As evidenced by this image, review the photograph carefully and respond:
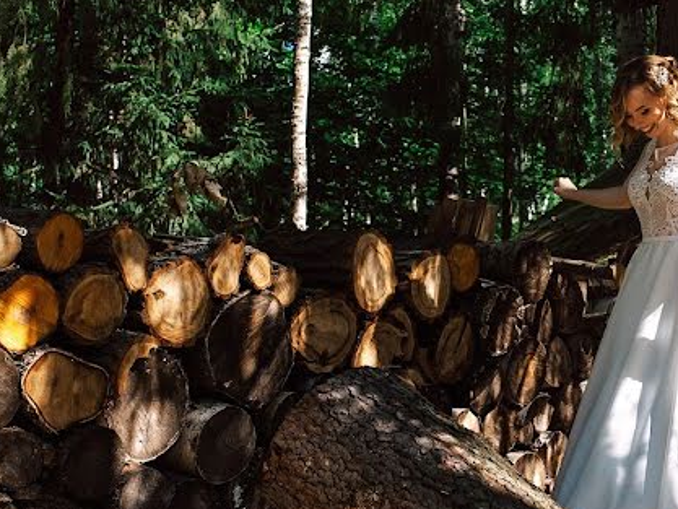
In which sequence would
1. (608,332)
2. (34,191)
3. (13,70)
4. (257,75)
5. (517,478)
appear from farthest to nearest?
(257,75), (34,191), (13,70), (608,332), (517,478)

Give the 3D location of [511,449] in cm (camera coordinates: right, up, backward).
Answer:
(84, -95, -631)

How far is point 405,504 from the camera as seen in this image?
3986 millimetres

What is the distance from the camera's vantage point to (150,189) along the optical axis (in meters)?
12.4

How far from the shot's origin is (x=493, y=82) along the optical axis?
734 inches

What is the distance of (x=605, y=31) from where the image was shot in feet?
28.9

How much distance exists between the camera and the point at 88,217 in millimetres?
12366

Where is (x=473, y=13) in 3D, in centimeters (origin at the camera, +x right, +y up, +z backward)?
(212, 380, -2041)

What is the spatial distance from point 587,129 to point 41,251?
5.91m

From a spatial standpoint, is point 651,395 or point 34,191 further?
point 34,191

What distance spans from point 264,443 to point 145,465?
1.59ft

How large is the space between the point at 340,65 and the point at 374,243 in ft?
47.2

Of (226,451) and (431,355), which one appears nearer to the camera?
(226,451)

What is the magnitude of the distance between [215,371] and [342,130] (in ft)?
47.1

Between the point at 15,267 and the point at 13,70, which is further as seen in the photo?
the point at 13,70

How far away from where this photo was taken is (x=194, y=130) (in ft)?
42.9

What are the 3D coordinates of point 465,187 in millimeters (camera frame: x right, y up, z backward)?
(1683, 886, -17240)

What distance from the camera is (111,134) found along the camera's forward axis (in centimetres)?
1256

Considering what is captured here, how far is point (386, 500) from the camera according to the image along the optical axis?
13.2 ft

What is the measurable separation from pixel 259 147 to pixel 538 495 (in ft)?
35.6

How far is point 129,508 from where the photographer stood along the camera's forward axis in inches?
179

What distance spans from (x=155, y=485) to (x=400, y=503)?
1025 mm

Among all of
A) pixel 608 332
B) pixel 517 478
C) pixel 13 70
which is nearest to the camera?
pixel 517 478
